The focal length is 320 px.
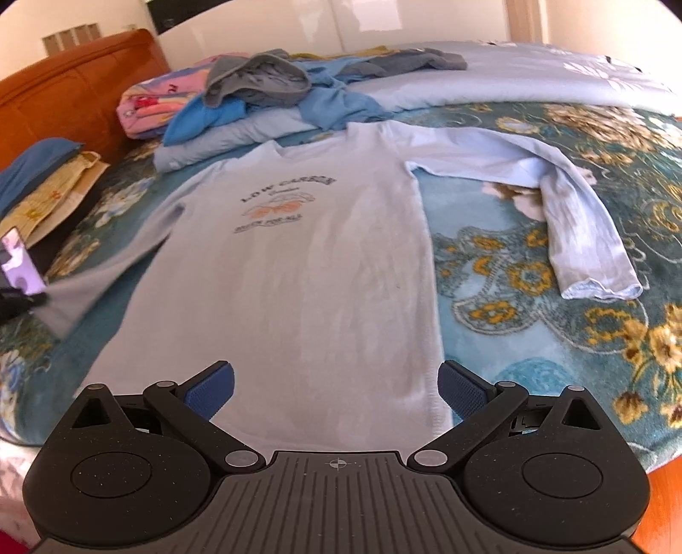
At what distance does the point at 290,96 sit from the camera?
1.594 feet

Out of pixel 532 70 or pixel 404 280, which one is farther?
pixel 532 70

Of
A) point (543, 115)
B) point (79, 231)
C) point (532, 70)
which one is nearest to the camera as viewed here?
point (543, 115)

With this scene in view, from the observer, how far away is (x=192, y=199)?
1.431 feet

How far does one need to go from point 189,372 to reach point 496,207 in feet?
1.031

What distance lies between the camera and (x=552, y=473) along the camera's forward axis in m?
0.045

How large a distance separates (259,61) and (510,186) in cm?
49.3

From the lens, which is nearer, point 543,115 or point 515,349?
point 515,349

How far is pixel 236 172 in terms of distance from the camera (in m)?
0.484

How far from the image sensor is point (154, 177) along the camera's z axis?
665mm

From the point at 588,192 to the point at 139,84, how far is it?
1446mm

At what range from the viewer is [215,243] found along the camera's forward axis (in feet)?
1.161

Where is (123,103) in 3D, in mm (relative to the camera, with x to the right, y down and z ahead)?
(-864, -761, 897)

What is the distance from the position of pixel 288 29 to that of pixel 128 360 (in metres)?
1.902

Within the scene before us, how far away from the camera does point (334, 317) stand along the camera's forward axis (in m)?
0.235

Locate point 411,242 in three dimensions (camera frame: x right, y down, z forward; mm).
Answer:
(63, -43, 267)

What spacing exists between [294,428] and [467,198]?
26.5 centimetres

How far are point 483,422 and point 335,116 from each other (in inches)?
21.73

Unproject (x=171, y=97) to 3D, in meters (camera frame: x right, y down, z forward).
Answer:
(-0.636, -0.747, 0.930)

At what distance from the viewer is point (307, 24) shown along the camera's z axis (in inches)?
51.98

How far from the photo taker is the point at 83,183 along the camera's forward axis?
24.14 inches

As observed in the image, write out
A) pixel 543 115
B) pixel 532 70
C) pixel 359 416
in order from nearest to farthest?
pixel 359 416 → pixel 543 115 → pixel 532 70

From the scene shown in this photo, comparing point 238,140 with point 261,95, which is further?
point 238,140
